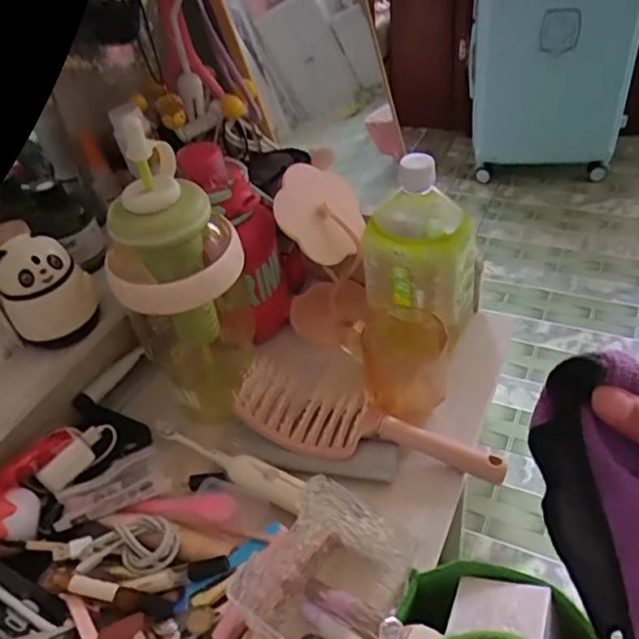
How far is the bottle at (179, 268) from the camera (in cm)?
50.6
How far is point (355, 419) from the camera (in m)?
0.50
